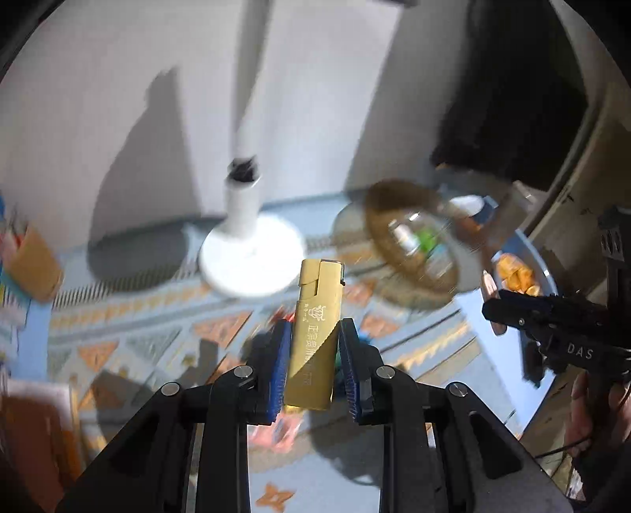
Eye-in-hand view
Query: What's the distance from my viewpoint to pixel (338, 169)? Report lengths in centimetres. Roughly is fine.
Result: About 42 centimeters from the camera.
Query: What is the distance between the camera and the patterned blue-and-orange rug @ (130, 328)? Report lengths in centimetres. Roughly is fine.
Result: About 25 centimeters from the camera.
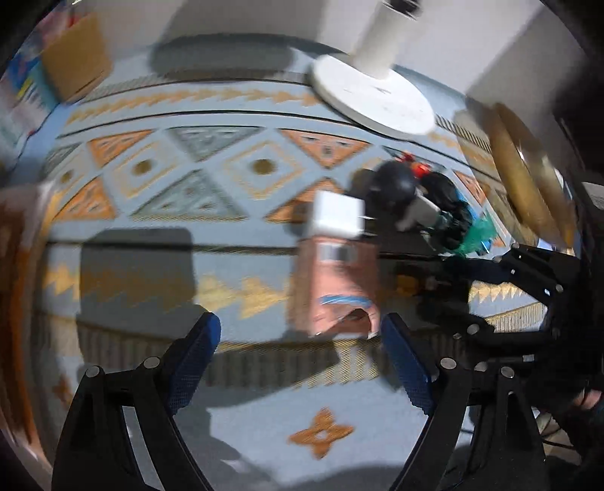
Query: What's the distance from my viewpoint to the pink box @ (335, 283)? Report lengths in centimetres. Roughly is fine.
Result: About 13 centimeters from the camera.
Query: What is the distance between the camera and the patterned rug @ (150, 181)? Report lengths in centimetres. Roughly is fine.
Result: About 14 centimeters from the camera.
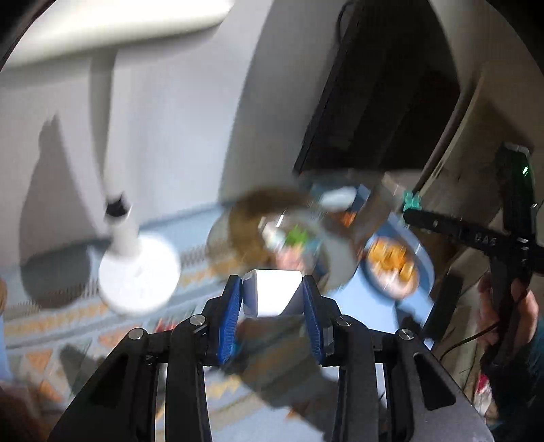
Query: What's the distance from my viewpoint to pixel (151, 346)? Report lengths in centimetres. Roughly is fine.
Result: About 6 centimeters from the camera.
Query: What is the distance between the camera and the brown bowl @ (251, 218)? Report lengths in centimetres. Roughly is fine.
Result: About 45 centimeters from the camera.
